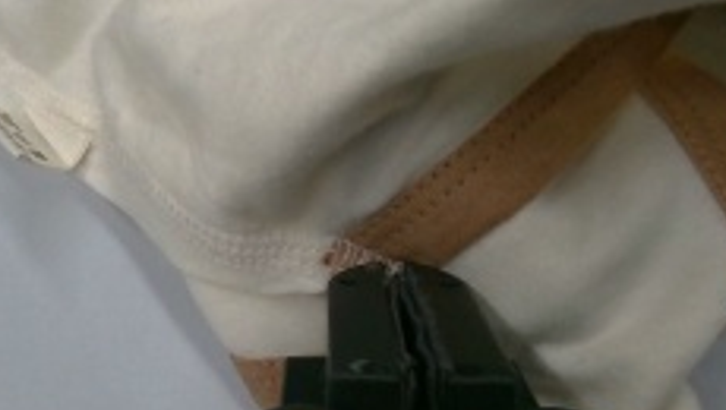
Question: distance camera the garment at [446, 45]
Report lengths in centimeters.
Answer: 8.2 cm.

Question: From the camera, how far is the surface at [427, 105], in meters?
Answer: 0.090 m.

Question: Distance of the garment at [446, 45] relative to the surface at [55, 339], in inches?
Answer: 3.5 in.

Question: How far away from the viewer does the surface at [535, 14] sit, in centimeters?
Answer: 7.9 cm.

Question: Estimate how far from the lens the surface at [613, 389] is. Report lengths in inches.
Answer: 3.5 in.

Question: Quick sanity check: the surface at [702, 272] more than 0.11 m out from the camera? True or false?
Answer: False.

